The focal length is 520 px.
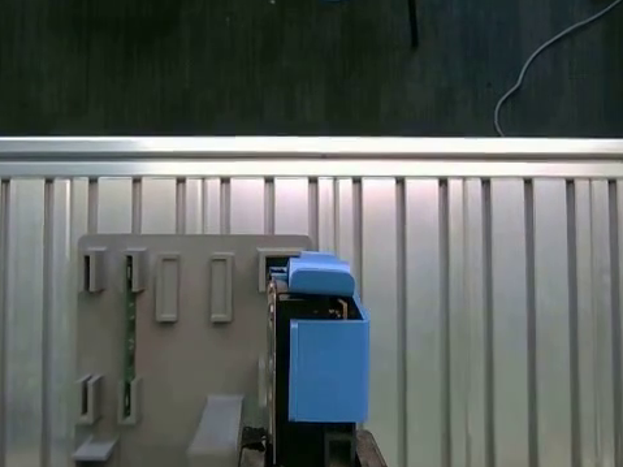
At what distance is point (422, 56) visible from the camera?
1.336m

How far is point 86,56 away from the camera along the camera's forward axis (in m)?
1.247

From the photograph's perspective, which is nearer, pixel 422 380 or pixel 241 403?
pixel 241 403

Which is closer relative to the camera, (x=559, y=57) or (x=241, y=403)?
(x=241, y=403)

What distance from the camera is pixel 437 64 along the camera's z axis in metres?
1.339

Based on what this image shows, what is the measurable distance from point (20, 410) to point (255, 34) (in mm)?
1088

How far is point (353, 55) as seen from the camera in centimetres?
131.6

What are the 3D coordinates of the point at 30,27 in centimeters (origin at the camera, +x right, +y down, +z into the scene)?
(-70.6, -51.7, 123.7)

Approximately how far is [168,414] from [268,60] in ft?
3.411

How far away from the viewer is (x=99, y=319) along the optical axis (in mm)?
438

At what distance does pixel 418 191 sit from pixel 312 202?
0.097 meters

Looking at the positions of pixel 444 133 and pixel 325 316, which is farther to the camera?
pixel 444 133

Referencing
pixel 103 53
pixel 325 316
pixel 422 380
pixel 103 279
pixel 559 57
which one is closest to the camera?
pixel 325 316

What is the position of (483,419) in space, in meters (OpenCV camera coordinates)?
(0.156, 0.169, 0.477)

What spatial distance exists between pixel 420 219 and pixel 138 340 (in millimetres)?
274

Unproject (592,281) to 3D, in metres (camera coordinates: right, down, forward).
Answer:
(0.260, 0.045, 0.491)

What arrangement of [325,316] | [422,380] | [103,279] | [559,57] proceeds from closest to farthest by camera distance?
[325,316] → [103,279] → [422,380] → [559,57]

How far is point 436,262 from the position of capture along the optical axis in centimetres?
47.8

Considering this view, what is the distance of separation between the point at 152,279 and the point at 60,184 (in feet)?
0.394

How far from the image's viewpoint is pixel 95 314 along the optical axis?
438mm

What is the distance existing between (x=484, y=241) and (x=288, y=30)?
996 mm

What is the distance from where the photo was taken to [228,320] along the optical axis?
44.0cm

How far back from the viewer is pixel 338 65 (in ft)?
4.301
